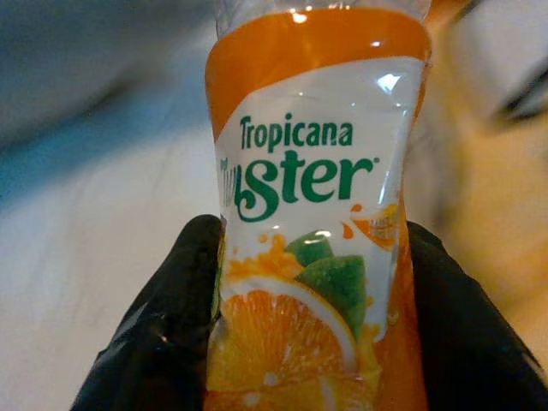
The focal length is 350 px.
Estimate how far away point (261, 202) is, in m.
0.062
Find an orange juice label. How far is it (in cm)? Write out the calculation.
Pixel: (314, 98)
Edge pixels: (222, 209), (402, 210)
Span in pixels = sqrt((402 - 222)**2 + (210 - 209)**2) = 180 px
Real span ~ 3.4 cm
Depth = focal length * real span / span in pixels = 350 * 3.4 / 180 = 6.6 cm
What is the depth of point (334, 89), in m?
0.060
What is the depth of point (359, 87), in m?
0.061
